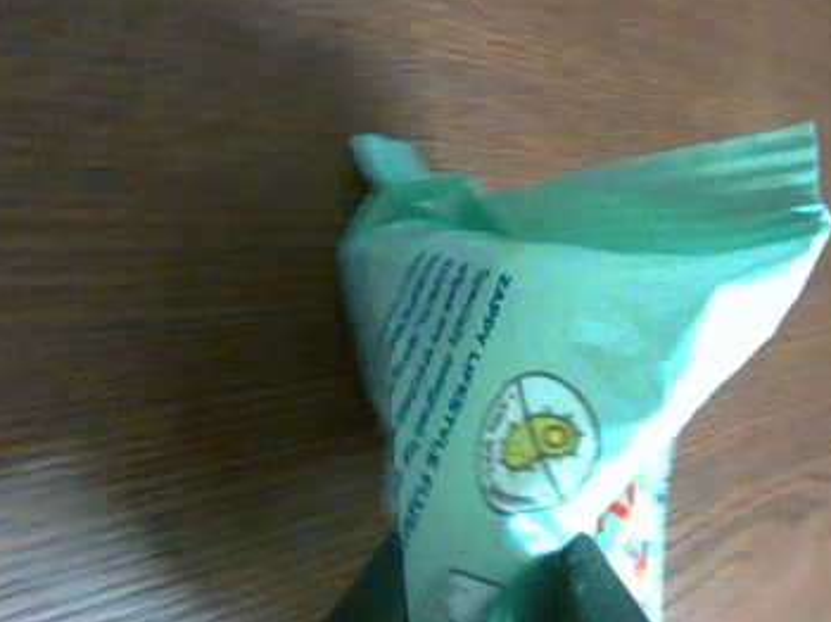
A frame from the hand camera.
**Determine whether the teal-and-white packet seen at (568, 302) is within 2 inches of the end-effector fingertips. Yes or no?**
yes

